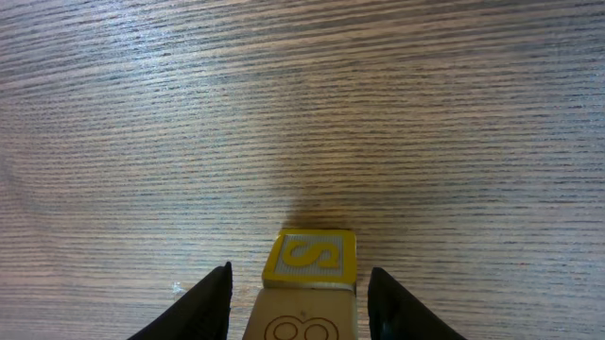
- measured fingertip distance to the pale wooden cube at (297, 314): 0.5in
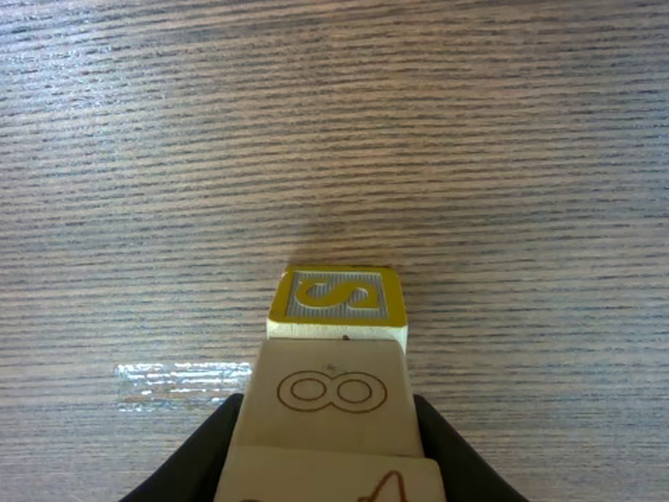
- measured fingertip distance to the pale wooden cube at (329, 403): 0.8in
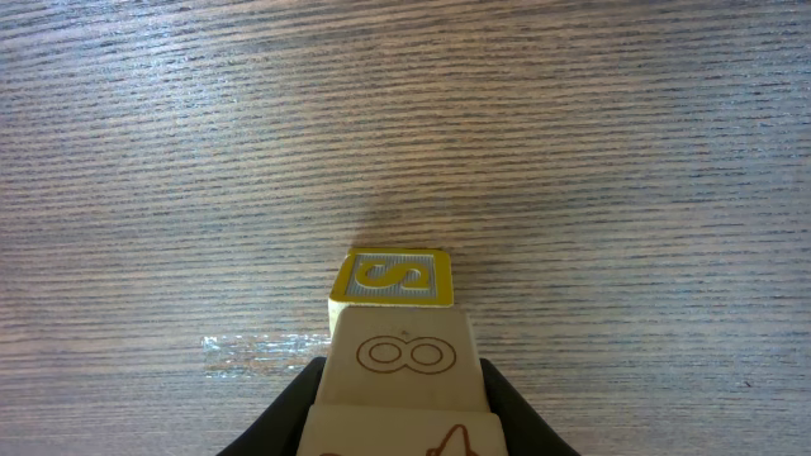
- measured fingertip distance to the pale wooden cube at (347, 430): 1.2in
